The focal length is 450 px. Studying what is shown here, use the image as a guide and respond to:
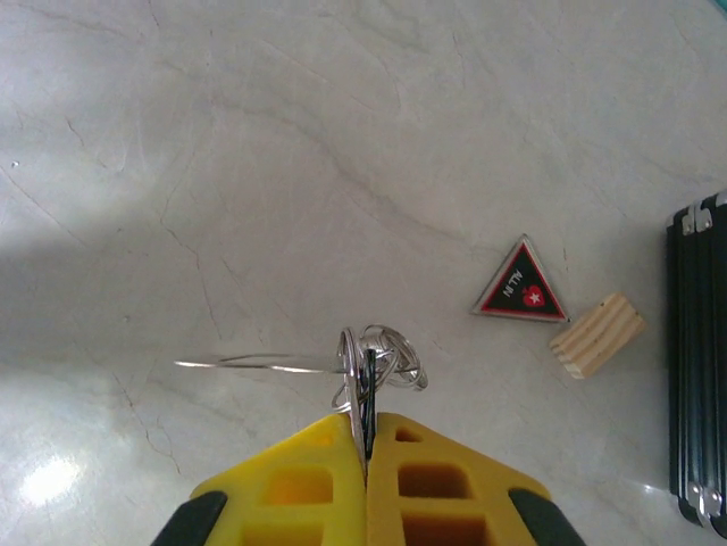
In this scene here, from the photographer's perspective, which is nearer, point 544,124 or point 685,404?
point 685,404

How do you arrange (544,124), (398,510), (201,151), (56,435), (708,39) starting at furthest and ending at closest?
(708,39)
(544,124)
(201,151)
(56,435)
(398,510)

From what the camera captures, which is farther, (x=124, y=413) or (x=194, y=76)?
(x=194, y=76)

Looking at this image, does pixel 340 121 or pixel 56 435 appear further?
pixel 340 121

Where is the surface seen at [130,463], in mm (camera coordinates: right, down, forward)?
(-140, 116, 271)

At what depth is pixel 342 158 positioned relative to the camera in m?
0.324

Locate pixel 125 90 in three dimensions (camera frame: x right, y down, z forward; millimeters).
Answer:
(-170, -135, 324)

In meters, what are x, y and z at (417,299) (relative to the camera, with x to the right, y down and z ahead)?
(0.040, 0.017, 0.306)

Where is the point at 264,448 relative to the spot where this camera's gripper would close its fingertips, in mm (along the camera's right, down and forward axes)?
(-60, 74, 186)

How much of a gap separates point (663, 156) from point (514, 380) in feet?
0.705

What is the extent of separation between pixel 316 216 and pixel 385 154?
0.230 ft

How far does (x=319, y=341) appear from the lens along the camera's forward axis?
29.5 centimetres

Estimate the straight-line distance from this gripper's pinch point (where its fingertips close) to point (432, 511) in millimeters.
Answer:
35

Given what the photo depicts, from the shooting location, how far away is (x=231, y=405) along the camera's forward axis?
0.927 ft

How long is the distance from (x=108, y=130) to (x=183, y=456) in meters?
0.231

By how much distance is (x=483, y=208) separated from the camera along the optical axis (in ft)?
1.060

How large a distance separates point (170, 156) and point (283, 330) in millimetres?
148

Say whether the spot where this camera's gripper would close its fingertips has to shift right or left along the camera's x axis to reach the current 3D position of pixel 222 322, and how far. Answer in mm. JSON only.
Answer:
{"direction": "left", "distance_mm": 91}

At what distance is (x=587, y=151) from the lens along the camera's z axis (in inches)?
13.37

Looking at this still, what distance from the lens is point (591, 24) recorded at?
14.42 inches

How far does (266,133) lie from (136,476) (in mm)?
242

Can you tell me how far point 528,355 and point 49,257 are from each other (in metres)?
0.328

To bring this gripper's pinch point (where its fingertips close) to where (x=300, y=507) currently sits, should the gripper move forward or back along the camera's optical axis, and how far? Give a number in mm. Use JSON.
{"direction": "back", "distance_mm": 33}

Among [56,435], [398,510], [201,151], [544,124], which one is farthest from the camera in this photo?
[544,124]

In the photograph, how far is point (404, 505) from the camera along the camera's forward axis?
61mm

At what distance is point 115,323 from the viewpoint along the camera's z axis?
288 millimetres

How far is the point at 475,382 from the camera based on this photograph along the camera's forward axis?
0.972 ft
